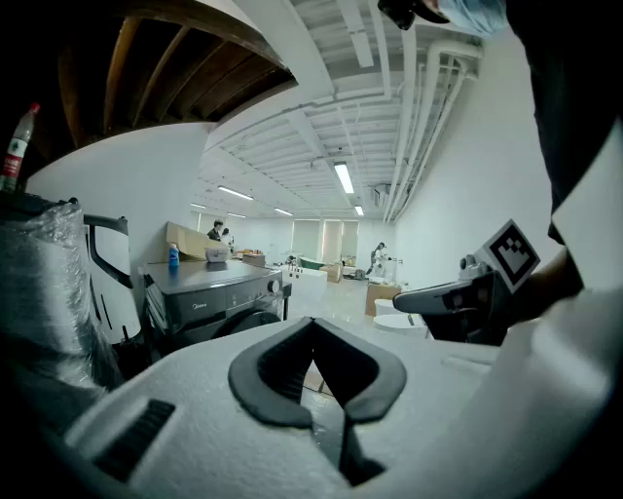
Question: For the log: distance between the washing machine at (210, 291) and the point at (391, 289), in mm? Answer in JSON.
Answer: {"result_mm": 2988}

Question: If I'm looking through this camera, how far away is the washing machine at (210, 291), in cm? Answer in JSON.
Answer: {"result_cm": 42}

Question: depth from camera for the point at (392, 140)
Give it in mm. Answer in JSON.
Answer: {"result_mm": 1742}

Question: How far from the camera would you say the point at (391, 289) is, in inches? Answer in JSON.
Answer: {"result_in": 103}

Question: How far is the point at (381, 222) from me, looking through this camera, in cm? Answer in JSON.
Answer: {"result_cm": 497}

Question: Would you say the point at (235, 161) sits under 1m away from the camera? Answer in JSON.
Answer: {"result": false}

